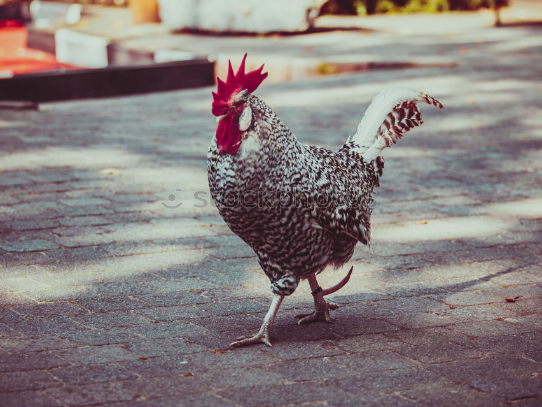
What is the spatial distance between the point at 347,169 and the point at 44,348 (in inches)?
71.8

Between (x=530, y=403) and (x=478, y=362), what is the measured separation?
44cm

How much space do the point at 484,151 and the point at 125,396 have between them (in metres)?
5.60

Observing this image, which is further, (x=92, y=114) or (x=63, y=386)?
(x=92, y=114)

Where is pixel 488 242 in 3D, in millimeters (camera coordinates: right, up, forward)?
(1552, -282, 5407)

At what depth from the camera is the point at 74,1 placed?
2627 centimetres

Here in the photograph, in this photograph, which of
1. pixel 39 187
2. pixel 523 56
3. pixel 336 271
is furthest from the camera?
pixel 523 56

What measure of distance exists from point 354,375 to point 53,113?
24.2 feet

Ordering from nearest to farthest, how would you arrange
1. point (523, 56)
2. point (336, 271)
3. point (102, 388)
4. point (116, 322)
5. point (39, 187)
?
point (102, 388) → point (116, 322) → point (336, 271) → point (39, 187) → point (523, 56)

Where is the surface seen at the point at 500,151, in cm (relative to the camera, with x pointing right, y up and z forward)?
(238, 53, 782)

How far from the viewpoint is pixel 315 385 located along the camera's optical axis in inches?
133

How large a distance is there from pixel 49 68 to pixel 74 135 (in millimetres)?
8270

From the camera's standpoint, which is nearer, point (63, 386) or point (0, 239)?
point (63, 386)

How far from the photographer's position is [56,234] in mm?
5524

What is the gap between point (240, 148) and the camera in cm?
355

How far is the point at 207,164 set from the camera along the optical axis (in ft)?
12.0

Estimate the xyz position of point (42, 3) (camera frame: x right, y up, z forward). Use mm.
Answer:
(-7020, 6148, 23240)

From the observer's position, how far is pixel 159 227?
18.8 ft

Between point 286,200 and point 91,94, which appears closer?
point 286,200

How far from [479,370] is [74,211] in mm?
3678

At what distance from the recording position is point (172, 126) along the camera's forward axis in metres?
9.01

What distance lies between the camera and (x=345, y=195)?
3.95 m

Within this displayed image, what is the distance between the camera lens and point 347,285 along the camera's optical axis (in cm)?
475
